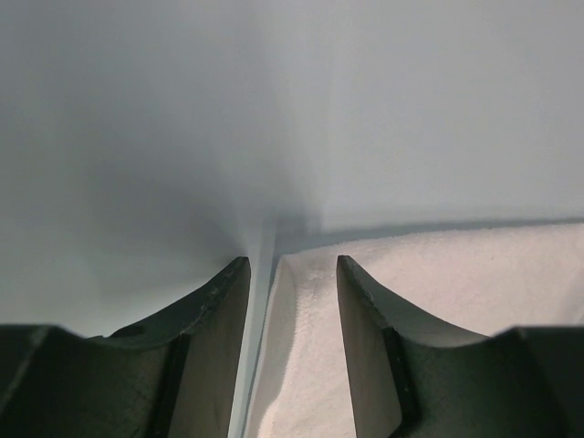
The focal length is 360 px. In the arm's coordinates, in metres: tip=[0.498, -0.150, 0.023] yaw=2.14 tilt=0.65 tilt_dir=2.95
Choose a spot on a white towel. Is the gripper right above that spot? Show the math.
White towel: pixel (487, 280)
Going straight down, the gripper lands at: (280, 254)
Gap right in the image ≈ 0.160 m
Gap up in the image ≈ -0.065 m
Image right, in the arm's axes = (cos(yaw), sin(yaw)) = (cos(2.14), sin(2.14)) = (-0.539, 0.842)
Image up, in the arm's axes = (-sin(yaw), cos(yaw)) = (-0.842, -0.539)
Move = gap right × image right + gap up × image up = 0.160 × (-0.539, 0.842) + (-0.065) × (-0.842, -0.539) = (-0.032, 0.170) m
New position = tip + move = (0.498, -0.150) + (-0.032, 0.170) = (0.466, 0.020) m
Length of the move = √((-0.032)² + 0.170²) = 0.173 m
Lined up (within 0.02 m)? 0.173 ≥ 0.02, so no
